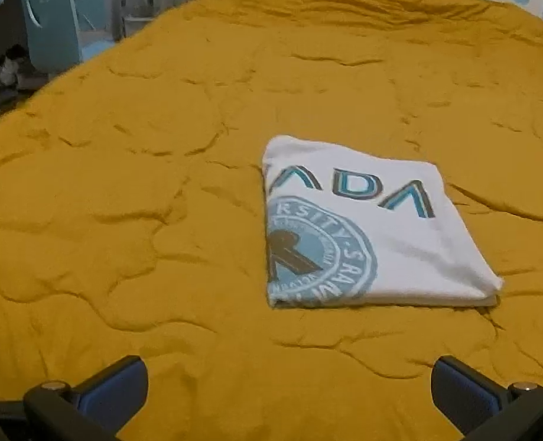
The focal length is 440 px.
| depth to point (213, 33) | 118.7cm |
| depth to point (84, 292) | 37.8cm |
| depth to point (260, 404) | 30.5cm |
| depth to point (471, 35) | 144.0cm |
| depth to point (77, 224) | 46.0cm |
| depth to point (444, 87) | 100.1cm |
